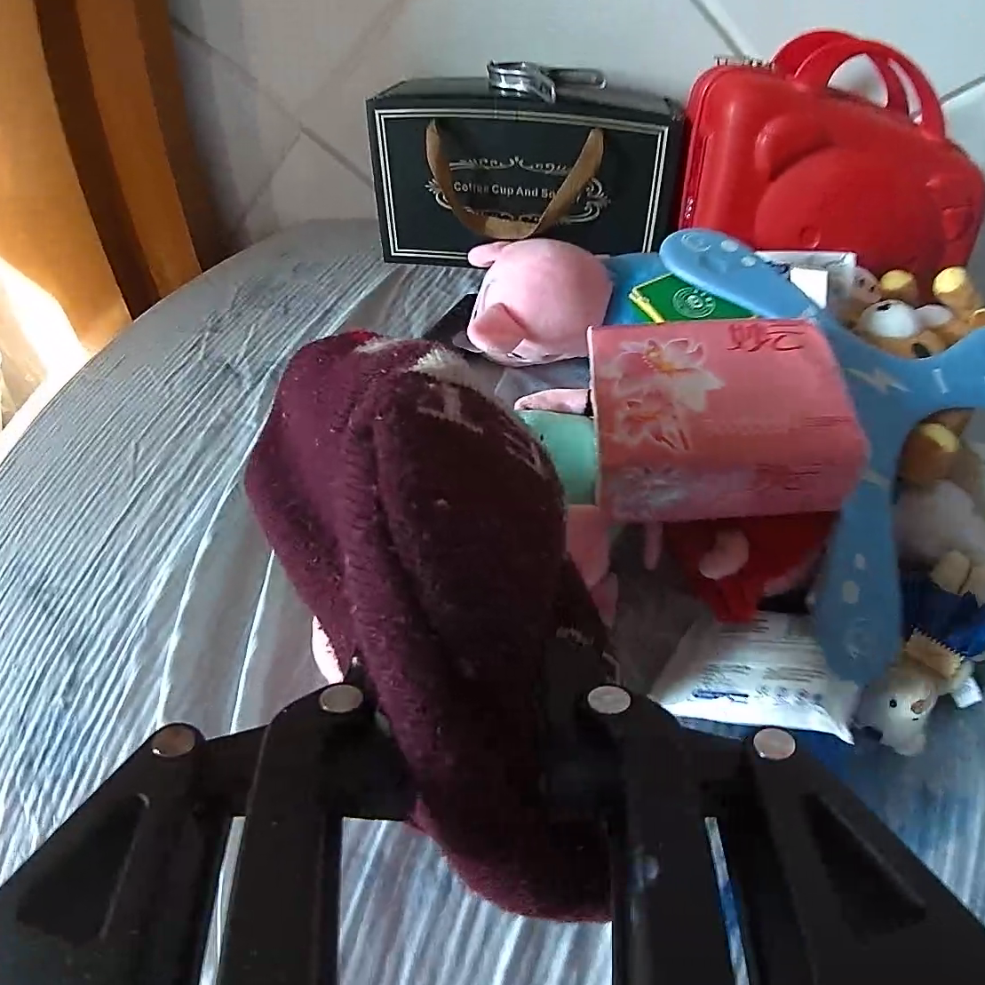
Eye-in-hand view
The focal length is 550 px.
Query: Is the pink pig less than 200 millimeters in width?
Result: yes
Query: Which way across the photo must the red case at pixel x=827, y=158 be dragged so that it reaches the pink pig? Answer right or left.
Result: left
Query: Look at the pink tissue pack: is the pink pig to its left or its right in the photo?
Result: left
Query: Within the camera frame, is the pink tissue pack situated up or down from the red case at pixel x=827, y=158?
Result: down
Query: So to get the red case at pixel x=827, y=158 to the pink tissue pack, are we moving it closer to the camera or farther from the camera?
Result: closer
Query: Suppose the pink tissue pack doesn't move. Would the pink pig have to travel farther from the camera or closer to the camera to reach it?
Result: closer
